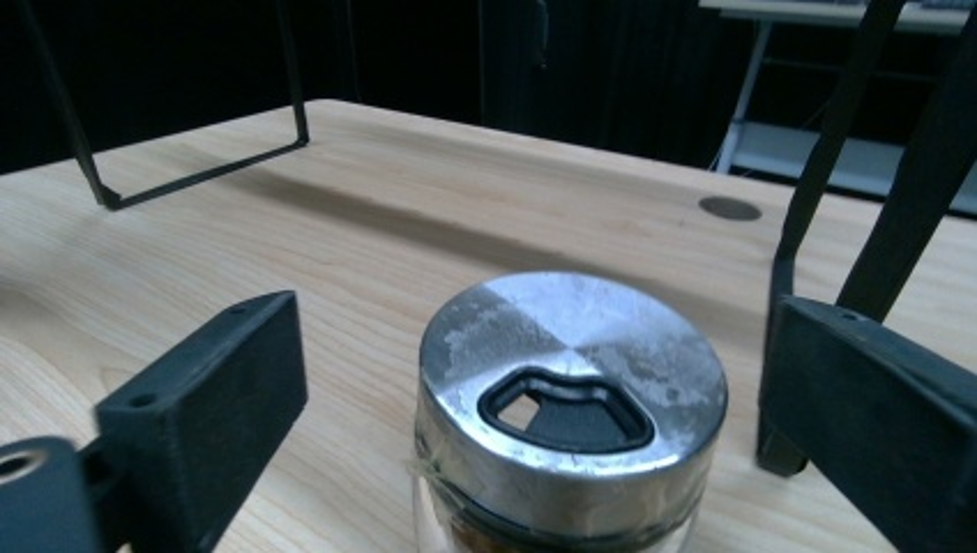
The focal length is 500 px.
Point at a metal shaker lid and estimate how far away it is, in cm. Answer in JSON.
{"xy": [588, 471], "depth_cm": 6.8}
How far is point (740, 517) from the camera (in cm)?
17.5
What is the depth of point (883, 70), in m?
1.419
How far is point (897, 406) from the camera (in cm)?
6.7
